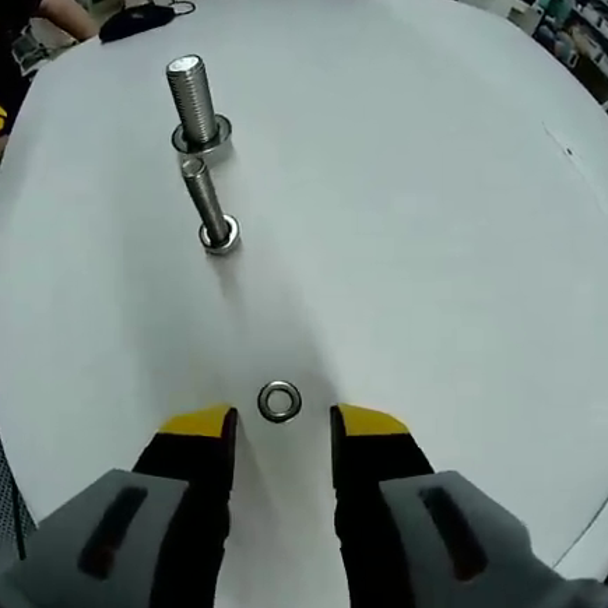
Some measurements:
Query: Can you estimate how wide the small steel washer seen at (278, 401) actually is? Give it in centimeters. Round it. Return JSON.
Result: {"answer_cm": 2}
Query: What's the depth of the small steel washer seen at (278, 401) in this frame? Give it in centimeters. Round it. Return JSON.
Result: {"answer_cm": 12}
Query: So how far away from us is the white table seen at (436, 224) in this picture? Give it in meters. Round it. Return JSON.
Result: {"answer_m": 0.14}
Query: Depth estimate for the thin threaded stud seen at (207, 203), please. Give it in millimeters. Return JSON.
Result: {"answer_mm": 106}
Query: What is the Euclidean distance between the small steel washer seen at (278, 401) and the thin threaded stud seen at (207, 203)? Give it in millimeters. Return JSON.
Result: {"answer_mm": 86}
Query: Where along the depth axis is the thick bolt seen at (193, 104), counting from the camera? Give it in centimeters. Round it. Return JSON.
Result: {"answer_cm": 13}
